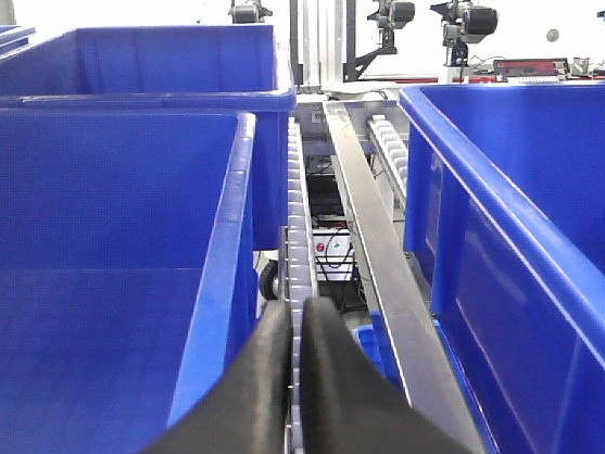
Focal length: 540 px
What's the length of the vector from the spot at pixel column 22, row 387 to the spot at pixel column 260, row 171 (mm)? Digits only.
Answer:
261
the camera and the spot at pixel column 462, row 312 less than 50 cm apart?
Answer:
Yes
